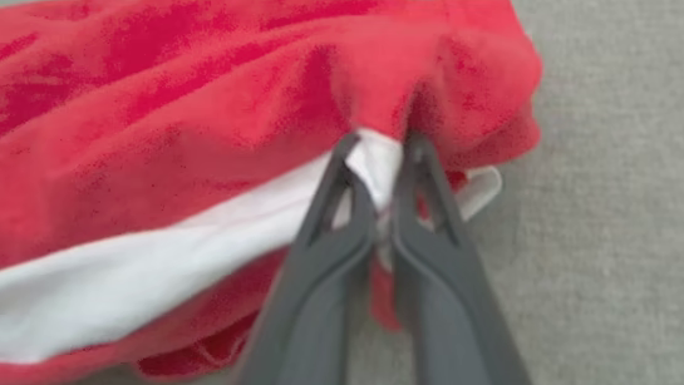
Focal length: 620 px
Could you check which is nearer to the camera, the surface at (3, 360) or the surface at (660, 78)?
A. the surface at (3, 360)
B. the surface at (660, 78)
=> A.
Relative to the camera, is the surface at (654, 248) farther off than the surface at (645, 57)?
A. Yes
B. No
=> B.
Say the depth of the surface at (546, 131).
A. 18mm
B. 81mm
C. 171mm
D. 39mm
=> C.
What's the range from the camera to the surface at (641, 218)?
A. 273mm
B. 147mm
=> B.
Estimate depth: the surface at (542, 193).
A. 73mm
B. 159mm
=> B.
